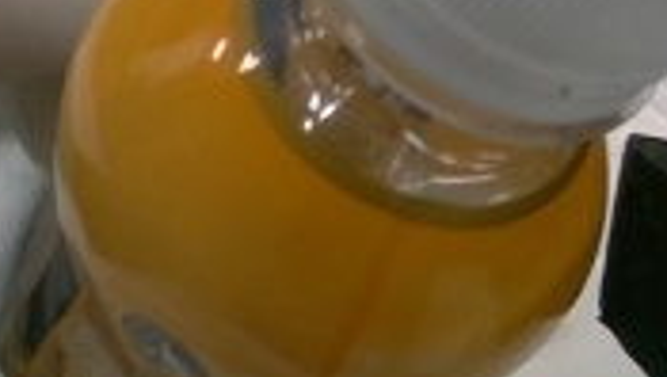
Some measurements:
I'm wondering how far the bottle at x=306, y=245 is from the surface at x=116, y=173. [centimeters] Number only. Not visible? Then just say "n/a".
1.8
